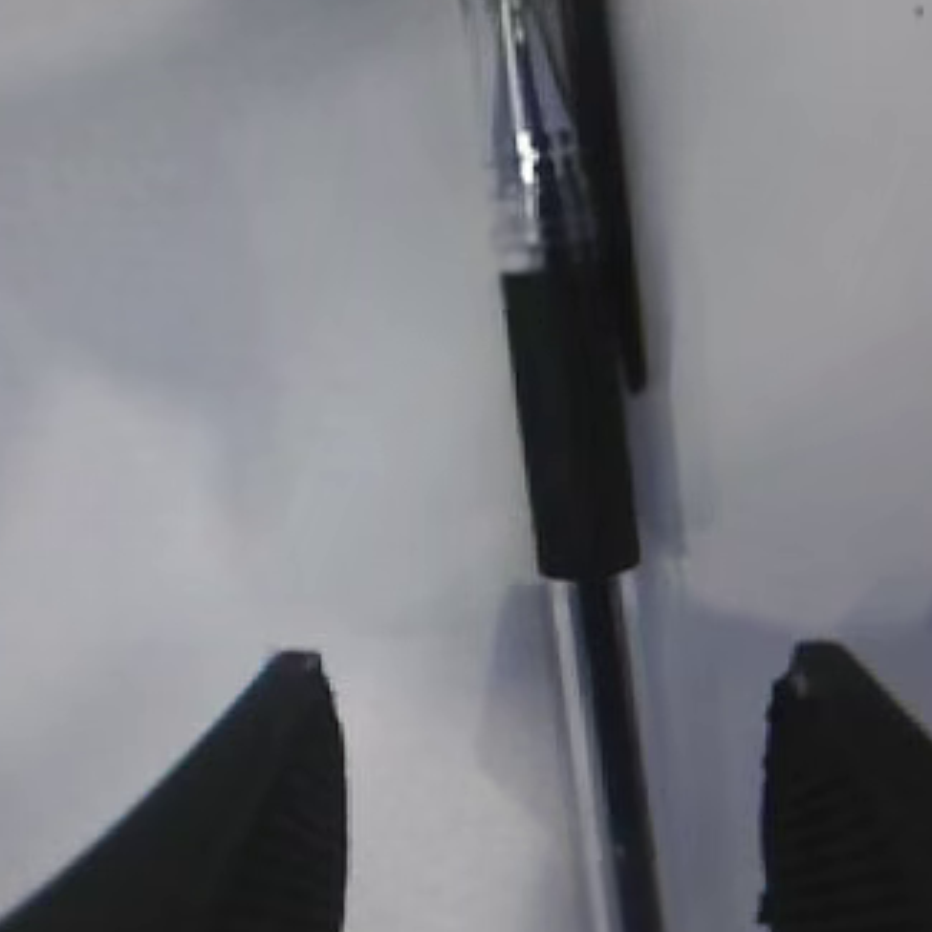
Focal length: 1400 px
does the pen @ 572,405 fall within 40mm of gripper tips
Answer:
Yep
